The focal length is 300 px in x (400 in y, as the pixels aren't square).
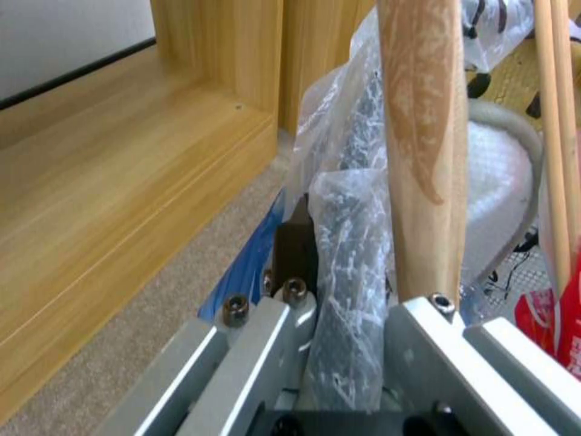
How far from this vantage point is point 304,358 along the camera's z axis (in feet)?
0.31

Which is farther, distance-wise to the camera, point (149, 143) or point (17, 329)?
point (149, 143)

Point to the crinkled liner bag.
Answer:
(347, 254)

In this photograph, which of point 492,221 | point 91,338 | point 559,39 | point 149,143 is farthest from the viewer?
point 149,143

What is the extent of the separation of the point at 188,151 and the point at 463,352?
537mm

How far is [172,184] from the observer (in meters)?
0.49

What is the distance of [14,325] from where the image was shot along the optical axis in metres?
0.34

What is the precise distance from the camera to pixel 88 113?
0.58 m

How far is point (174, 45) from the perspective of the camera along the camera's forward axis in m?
0.73

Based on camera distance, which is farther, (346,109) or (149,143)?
(149,143)

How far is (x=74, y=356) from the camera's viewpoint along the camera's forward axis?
41.6 cm

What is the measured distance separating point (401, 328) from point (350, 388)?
0.066 feet

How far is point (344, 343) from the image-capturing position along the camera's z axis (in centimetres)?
9.0

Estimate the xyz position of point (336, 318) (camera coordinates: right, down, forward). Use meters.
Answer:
(0.015, 0.023, 0.092)

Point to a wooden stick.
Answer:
(424, 145)

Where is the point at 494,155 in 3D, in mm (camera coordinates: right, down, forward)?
(106, -25, 150)

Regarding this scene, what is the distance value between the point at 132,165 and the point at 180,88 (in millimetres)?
215

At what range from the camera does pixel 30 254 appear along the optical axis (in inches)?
15.69

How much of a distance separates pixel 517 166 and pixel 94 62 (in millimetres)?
929
